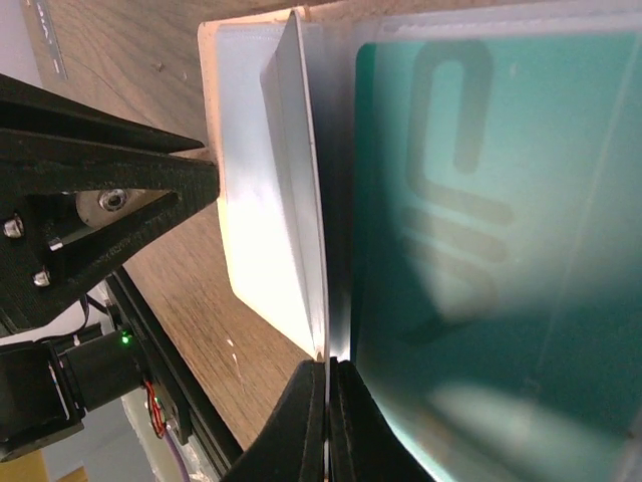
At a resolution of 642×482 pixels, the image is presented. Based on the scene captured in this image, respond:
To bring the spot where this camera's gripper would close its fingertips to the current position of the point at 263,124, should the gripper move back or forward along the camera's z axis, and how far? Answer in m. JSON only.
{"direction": "forward", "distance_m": 0.018}

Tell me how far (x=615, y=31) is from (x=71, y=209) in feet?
0.52

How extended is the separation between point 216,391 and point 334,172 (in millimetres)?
209

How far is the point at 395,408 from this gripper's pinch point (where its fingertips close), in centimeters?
2.2

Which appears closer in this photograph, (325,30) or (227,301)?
(325,30)

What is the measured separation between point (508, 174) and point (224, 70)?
97mm

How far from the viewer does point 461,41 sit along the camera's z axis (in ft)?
0.21

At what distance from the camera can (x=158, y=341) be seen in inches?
14.03

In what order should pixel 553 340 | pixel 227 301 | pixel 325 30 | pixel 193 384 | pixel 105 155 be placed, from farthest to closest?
pixel 193 384 > pixel 227 301 > pixel 105 155 > pixel 325 30 > pixel 553 340

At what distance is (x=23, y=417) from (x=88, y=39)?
288 millimetres

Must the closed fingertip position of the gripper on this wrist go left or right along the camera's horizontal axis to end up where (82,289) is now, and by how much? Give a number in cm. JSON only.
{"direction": "left", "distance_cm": 8.3}

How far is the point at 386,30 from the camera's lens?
0.07 metres

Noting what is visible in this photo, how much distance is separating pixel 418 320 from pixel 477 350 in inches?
0.56

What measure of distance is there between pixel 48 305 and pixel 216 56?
9.8cm

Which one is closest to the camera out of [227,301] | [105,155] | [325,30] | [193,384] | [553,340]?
[553,340]

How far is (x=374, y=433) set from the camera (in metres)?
0.06

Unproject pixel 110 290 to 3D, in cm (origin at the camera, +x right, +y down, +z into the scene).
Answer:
(-23.0, 5.5, 42.9)

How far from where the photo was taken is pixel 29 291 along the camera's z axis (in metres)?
0.12

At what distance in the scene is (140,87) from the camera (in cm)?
19.7

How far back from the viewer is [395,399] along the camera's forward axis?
0.330 feet

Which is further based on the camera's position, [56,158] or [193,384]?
[193,384]

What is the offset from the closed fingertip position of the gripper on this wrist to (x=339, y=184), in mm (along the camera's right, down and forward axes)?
(3, -48, 1)

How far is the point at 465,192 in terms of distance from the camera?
0.226 ft

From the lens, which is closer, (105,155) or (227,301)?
(105,155)

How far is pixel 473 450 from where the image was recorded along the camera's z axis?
0.284ft

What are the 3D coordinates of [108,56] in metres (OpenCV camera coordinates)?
(-0.121, -0.106, 0.223)

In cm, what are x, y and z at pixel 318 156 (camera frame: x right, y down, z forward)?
(0.0, -2.1, 9.9)
